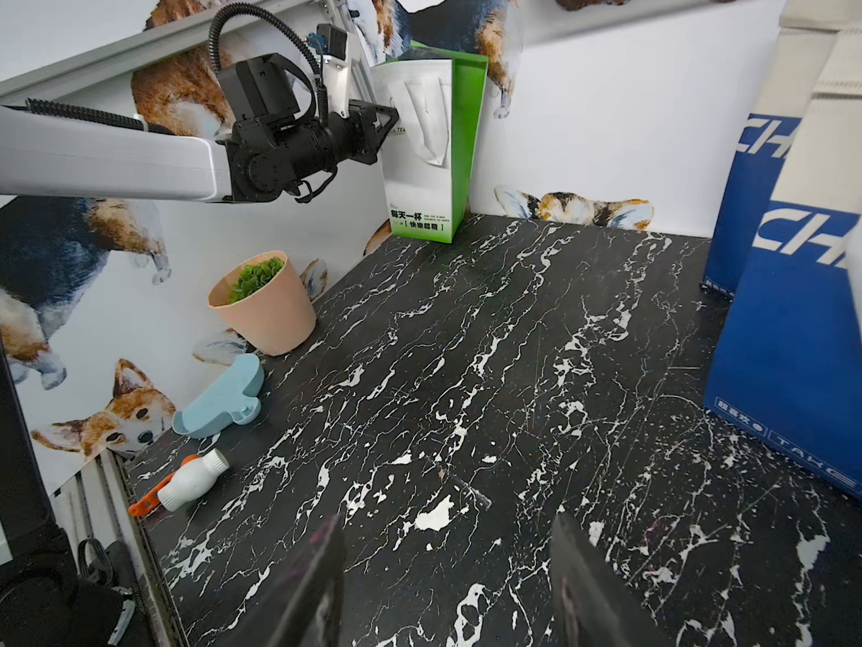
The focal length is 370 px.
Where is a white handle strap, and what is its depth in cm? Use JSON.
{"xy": [426, 130], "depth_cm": 54.7}
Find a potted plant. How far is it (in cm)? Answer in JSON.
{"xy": [259, 298], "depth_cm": 53.5}
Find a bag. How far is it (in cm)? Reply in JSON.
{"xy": [848, 372], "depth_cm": 23.3}
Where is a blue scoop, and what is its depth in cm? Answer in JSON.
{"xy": [226, 405], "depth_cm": 52.6}
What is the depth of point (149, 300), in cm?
58.2
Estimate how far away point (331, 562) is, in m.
0.076
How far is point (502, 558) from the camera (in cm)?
31.0
